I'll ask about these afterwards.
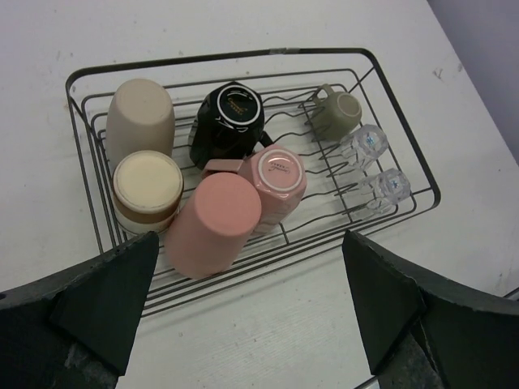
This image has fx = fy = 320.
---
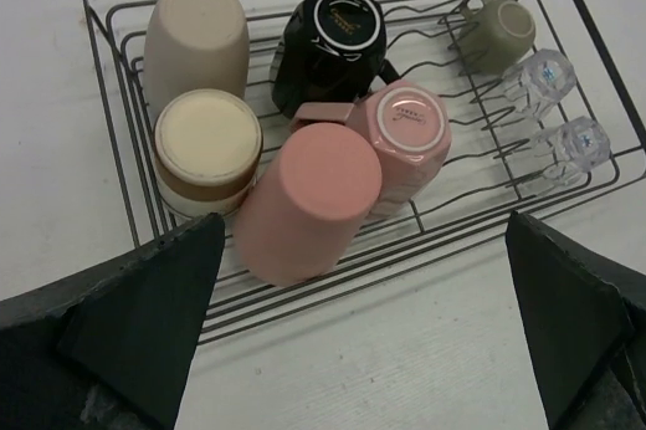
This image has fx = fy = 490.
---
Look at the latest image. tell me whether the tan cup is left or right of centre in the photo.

left

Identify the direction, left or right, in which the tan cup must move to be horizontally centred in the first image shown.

right

